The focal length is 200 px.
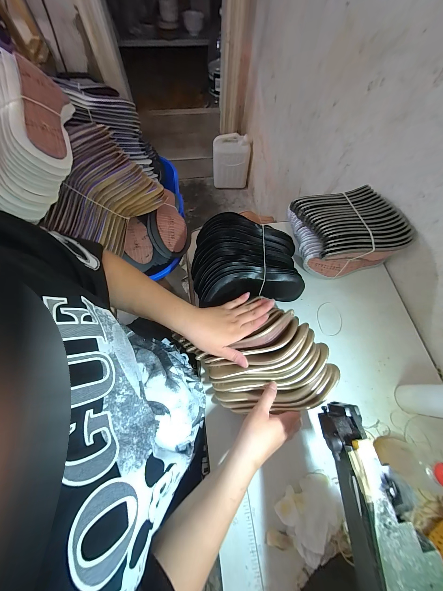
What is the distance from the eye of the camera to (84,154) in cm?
39.5

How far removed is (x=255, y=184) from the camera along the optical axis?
4.897 ft

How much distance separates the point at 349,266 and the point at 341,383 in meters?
0.278

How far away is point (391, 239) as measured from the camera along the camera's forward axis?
427 millimetres

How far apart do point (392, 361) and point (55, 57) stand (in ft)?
6.555

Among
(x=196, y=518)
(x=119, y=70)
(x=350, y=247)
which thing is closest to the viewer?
(x=196, y=518)

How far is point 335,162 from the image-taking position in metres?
0.675

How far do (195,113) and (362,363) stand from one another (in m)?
2.050

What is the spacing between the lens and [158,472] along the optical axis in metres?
0.208

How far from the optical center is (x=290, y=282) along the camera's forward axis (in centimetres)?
45.4

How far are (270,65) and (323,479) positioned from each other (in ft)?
5.458

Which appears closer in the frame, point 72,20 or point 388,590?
point 388,590

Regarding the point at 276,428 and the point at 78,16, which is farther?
the point at 78,16

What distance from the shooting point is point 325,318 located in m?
0.486

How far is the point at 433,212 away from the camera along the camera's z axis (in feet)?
1.379

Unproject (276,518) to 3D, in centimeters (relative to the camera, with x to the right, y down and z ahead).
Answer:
(9.4, 38.2, 33.4)

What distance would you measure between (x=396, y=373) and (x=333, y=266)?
26.8cm

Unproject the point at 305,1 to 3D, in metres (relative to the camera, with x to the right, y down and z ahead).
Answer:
(0.270, -0.942, 0.689)

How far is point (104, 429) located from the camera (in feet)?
0.651

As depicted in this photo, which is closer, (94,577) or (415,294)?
(94,577)

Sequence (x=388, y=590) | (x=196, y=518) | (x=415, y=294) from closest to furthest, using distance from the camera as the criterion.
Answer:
(x=388, y=590), (x=196, y=518), (x=415, y=294)

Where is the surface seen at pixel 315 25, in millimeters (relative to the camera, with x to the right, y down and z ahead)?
(313, -897, 711)

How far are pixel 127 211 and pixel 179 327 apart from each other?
0.980 ft
